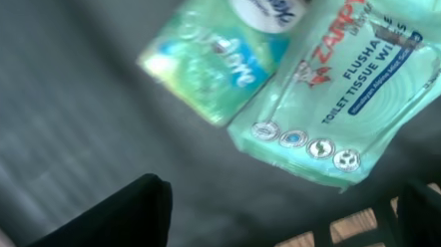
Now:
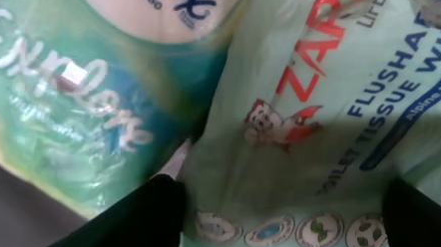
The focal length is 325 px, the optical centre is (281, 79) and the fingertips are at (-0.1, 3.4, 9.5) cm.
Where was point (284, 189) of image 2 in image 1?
[309, 110]
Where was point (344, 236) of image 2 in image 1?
[333, 156]
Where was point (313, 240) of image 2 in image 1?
[315, 152]
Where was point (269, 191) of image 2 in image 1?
[298, 111]
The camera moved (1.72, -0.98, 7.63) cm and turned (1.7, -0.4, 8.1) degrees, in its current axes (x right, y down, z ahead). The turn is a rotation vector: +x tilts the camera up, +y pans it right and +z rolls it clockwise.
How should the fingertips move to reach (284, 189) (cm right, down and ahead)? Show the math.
Same point in image 1: (309, 110)
Lens distortion: small
With the camera's turn undone = (309, 110) rotated by (-1.7, 0.4, -8.1) degrees = (316, 115)
Parallax in y = 115 - 189 = -74 px
Pixels from centre = 115 - 79 = 36 px
Depth = (focal length * move down - pixels from centre * move ahead) / parallax = (325 * (-0.98) - 36 * 7.63) / (-74) = (-318.5 - 274.68) / (-74) = -593.18 / (-74) = 8.0 cm
Right of the camera = (x - centre x) * depth / focal length = (284 - 281) * 8.0 / 325 = 0.1 cm
Down from the camera = (y - centre y) * depth / focal length = (189 - 79) * 8.0 / 325 = 2.7 cm
Offset = (right, down, depth) - fingertips = (0.1, 2.7, 8.0) - (-0.1, 3.4, 9.5) = (0.2, -0.7, -1.5) cm
Would the fingertips close on that exact spot? maybe
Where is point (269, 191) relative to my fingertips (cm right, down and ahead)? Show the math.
Same point in image 1: (298, 111)
Lens distortion: small
With the camera's turn undone = (298, 111) rotated by (-1.7, 0.4, -8.1) degrees = (305, 118)
Parallax in y = 118 - 191 = -73 px
Pixels from centre = 118 - 79 = 39 px
Depth = (focal length * move down - pixels from centre * move ahead) / parallax = (325 * (-0.98) - 39 * 7.63) / (-73) = (-318.5 - 297.57) / (-73) = -616.07 / (-73) = 8.4 cm
Right of the camera = (x - centre x) * depth / focal length = (269 - 281) * 8.4 / 325 = -0.3 cm
Down from the camera = (y - centre y) * depth / focal length = (191 - 79) * 8.4 / 325 = 2.9 cm
Offset = (right, down, depth) - fingertips = (-0.3, 2.9, 8.4) - (-0.1, 3.4, 9.5) = (-0.2, -0.5, -1.1) cm
Would the fingertips close on that exact spot? yes
